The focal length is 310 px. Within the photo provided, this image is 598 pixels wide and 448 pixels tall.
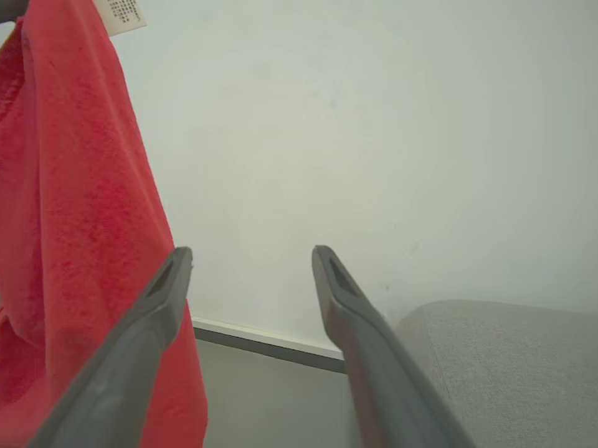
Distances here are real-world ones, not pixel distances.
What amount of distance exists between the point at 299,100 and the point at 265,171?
14.0 cm

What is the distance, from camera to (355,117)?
0.541 metres

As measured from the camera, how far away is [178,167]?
0.622 m

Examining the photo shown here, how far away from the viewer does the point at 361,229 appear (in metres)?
0.601

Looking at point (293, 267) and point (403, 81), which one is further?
point (293, 267)

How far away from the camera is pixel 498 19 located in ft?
1.529

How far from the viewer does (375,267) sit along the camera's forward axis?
62.0 centimetres

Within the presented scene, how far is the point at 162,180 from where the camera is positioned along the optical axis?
2.093ft

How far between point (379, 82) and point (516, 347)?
422 millimetres

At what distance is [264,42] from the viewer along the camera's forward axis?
52.3cm

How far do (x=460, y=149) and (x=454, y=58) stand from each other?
135mm

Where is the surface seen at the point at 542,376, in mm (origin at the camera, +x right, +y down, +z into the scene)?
(251, 158, 316)

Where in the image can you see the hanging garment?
[63, 236]

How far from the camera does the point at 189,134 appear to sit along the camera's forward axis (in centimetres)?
59.7

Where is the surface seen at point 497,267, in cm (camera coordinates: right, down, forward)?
(36.0, 8.1, 58.0)

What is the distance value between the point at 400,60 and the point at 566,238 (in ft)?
1.345

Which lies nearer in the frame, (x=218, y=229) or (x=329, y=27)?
(x=329, y=27)
